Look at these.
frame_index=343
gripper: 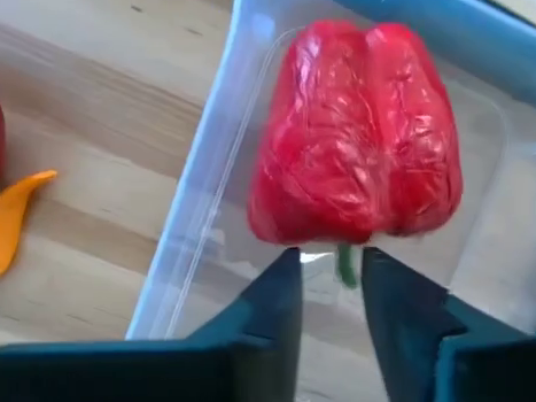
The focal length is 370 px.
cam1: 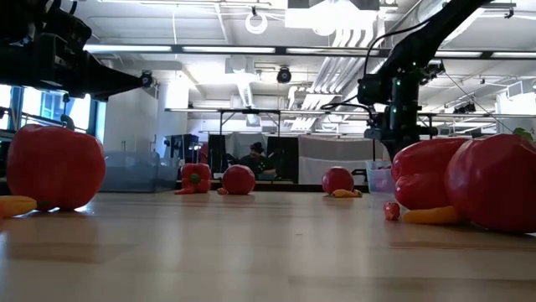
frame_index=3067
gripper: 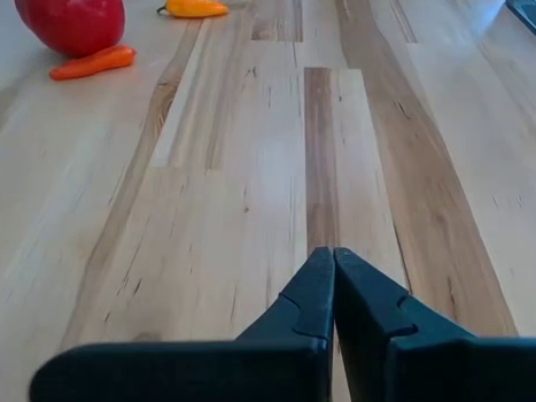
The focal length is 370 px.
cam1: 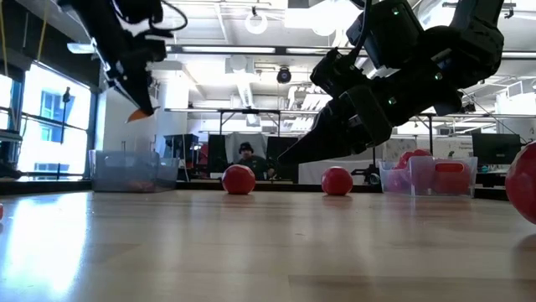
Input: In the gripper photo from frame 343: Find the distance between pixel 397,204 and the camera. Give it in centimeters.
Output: Pixel 397,204 has a depth from the camera of 9.5 centimeters.
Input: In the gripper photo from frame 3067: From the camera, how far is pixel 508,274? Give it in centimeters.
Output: The camera sees pixel 508,274 at a depth of 16.3 centimeters.
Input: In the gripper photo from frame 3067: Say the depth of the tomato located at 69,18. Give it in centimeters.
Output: Measured from the camera, the tomato located at 69,18 is 25.2 centimeters away.
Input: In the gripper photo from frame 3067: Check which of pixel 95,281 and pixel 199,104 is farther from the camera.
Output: Checking pixel 95,281 against pixel 199,104, the farther from the camera turns out to be pixel 199,104.
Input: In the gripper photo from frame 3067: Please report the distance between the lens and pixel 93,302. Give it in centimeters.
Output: Measured from the camera, pixel 93,302 is 16.0 centimeters away.
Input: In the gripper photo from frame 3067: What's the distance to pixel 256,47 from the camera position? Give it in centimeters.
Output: The camera sees pixel 256,47 at a depth of 30.2 centimeters.
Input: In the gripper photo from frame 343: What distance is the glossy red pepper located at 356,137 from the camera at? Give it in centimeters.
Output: The estimated depth of the glossy red pepper located at 356,137 from the camera is 9.4 centimeters.
